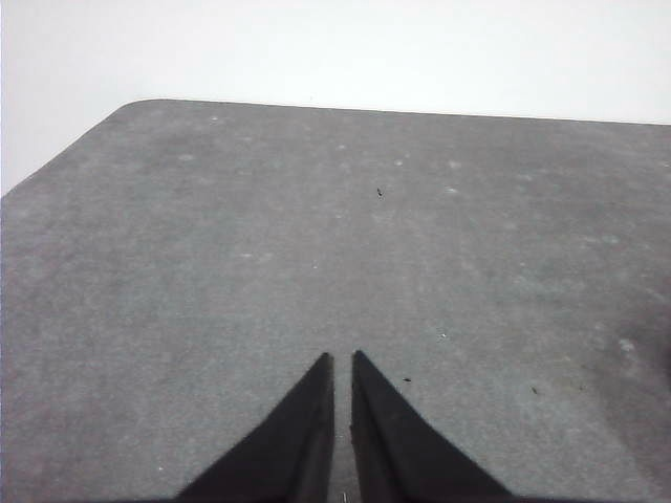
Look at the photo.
How far away from the viewer does point (57, 230) sit? [metres]
0.391 m
Which is closer to the camera if you compare point (276, 253) and point (622, 381)?
point (622, 381)
What depth would a depth sensor at the camera report for point (221, 218)? [metres]
0.422 m
Point (242, 318) is how far from point (589, 335)? [metres]
0.229 m
Of point (619, 129) and point (242, 318), which one is farther from the camera?
point (619, 129)
How far are point (619, 129) and point (57, 230) from each other? [metres]
0.733 m
Report the depth value at point (589, 335). [metres]
0.316 m
